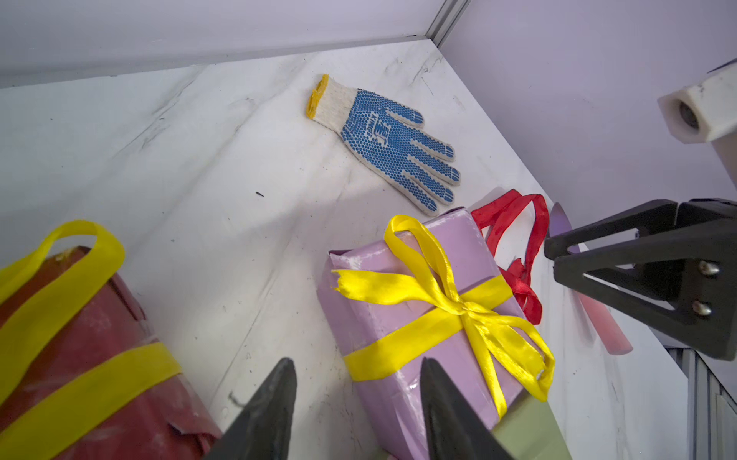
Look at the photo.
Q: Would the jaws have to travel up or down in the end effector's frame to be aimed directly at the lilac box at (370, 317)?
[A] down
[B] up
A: A
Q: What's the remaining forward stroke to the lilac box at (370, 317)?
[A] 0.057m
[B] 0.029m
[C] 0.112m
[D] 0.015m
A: A
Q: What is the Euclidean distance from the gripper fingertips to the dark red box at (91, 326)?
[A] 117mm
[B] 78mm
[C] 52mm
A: A
